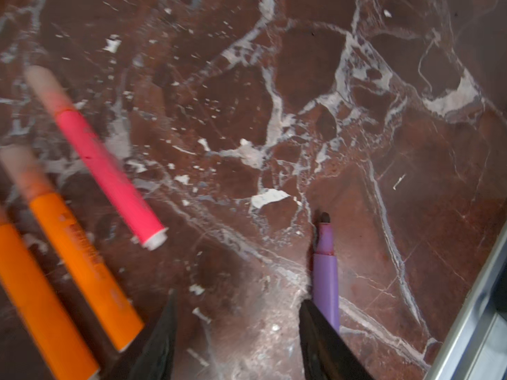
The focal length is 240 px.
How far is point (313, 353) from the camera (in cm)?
8.3
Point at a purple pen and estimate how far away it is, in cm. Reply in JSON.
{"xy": [326, 275], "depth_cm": 14.8}
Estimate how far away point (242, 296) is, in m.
0.151
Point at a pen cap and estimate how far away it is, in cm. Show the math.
Location: (16, 158)
Edges: (9, 145), (39, 195)
Apparent size = √((39 − 9)² + (195 − 145)²) = 58 px
Actual size ≈ 3.6 cm
Distance from the camera = focal length × actual size ÷ apparent size = 240 × 3.6 ÷ 58 = 14.9 cm
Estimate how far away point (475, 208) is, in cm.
18.8
